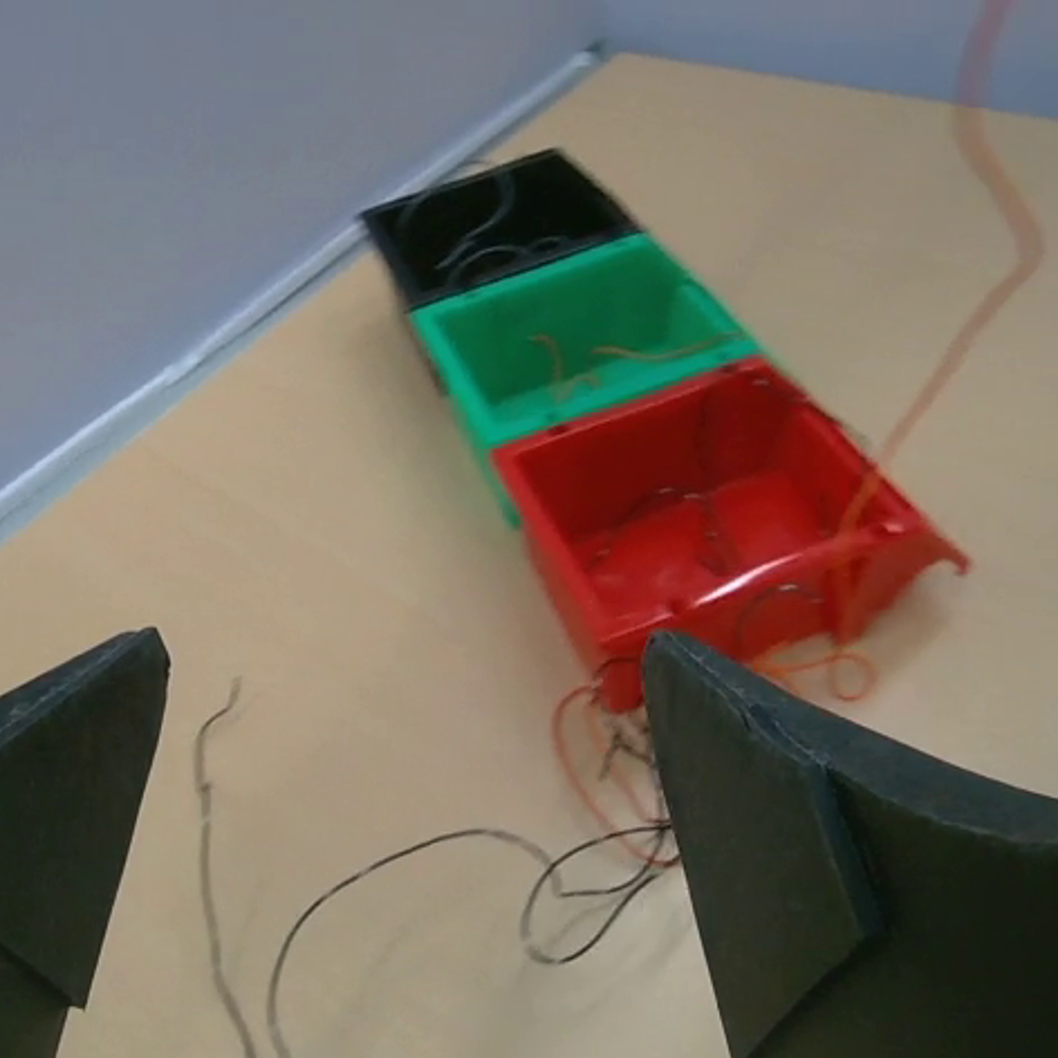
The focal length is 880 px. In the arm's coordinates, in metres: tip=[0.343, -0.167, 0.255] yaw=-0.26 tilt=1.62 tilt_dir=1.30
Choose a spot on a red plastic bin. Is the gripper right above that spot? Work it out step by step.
Red plastic bin: pixel (682, 509)
Spot straight below the gripper: (547, 1017)
Offset right in the picture ≈ 0.093 m
Offset up in the picture ≈ 0.236 m
Picture right, in the arm's axes = (cos(yaw), sin(yaw)) = (cos(-0.26), sin(-0.26)) = (0.966, -0.257)
Picture up, in the arm's axes = (-sin(yaw), cos(yaw)) = (0.257, 0.966)
Move = offset right × picture right + offset up × picture up = 0.093 × (0.966, -0.257) + 0.236 × (0.257, 0.966) = (0.150, 0.204) m
New position = tip + move = (0.343, -0.167) + (0.150, 0.204) = (0.493, 0.037) m
Distance to move = √(0.150² + 0.204²) = 0.253 m
Lined up (within 0.02 m)? 0.253 ≥ 0.02, so no
